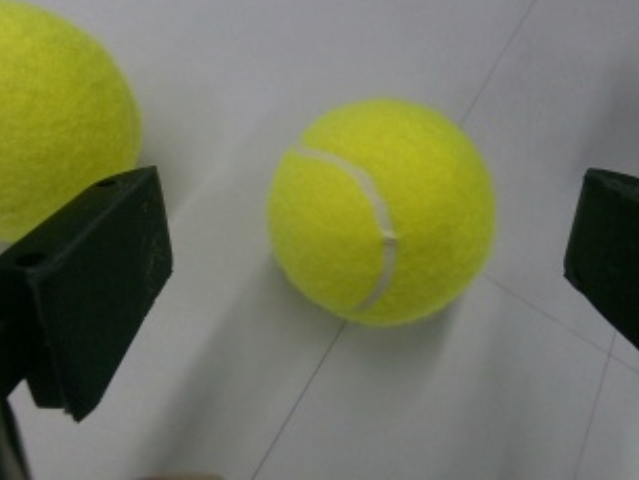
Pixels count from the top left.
The real width of the tennis ball @ [380, 198] is roughly 62 millimetres.
